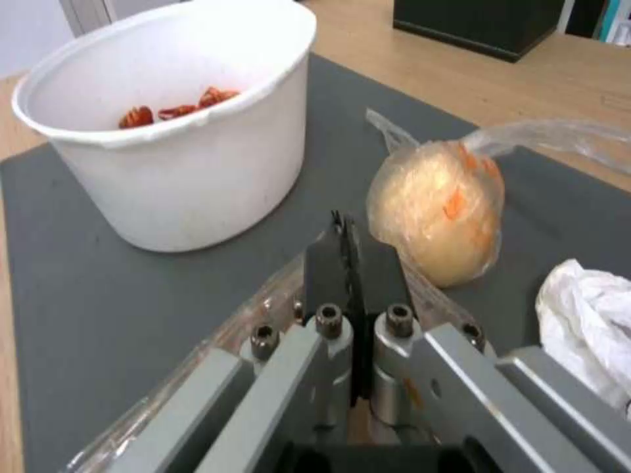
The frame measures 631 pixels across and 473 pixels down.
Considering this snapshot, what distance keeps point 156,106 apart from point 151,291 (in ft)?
0.655

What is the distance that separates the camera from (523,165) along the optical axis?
0.284 metres

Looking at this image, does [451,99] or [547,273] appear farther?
[451,99]

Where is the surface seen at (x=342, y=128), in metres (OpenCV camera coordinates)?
(0.029, -0.088, 0.353)

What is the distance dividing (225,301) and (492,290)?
0.590ft

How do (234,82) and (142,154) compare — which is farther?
(234,82)

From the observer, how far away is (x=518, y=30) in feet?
1.363

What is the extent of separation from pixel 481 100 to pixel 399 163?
8.55 inches

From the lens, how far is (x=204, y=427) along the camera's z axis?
6.3 centimetres

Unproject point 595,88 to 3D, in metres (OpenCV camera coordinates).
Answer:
(0.312, -0.123, 0.356)

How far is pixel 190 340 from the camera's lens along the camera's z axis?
208mm

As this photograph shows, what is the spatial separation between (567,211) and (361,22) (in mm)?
438

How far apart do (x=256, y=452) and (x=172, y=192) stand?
189 millimetres

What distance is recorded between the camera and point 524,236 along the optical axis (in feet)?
0.773

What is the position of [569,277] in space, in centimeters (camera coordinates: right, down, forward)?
(14.4, 1.8, 18.1)

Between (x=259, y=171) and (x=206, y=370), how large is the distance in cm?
18.3

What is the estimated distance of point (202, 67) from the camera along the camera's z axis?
0.379 metres

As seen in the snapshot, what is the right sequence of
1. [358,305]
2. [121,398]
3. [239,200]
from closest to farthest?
1. [358,305]
2. [121,398]
3. [239,200]

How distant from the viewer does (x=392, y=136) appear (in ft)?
1.063

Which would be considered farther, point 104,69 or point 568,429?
point 104,69

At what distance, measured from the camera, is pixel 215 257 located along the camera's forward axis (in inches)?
9.79

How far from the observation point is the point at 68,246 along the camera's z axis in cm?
26.9

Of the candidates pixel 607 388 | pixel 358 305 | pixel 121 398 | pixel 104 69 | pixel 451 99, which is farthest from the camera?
pixel 451 99
